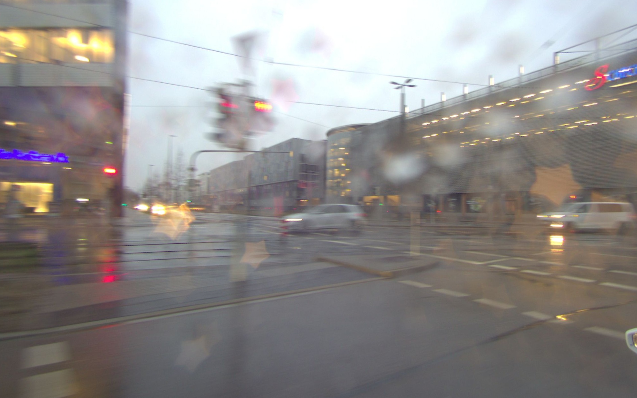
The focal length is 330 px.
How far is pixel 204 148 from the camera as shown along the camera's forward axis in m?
24.7

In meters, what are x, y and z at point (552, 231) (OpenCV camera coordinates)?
(15.12, 2.04, 21.12)

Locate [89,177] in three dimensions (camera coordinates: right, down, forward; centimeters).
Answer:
(-2254, -204, 3284)

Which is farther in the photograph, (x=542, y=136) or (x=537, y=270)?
(x=542, y=136)

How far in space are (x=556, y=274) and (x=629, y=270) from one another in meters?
1.98

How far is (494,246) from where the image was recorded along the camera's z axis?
35.6 ft

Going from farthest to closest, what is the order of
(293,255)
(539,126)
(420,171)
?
(420,171) > (539,126) > (293,255)

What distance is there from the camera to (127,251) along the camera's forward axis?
9087 millimetres

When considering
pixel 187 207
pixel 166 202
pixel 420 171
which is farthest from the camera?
pixel 420 171

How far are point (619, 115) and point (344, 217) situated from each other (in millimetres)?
49669

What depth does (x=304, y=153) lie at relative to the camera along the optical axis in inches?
1242

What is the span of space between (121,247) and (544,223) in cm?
2409

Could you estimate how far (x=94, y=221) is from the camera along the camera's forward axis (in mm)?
19106

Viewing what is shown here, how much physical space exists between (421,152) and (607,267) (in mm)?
69715

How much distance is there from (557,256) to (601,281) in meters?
2.95

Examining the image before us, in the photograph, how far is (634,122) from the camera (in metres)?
43.2

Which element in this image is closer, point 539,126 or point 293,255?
point 293,255

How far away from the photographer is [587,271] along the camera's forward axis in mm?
6978

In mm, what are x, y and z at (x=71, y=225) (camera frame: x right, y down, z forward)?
(-12706, 1334, 17141)

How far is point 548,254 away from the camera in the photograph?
921 cm

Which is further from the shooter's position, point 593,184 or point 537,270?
point 593,184

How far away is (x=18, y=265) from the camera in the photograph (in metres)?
6.63

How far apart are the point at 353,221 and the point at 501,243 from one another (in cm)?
735
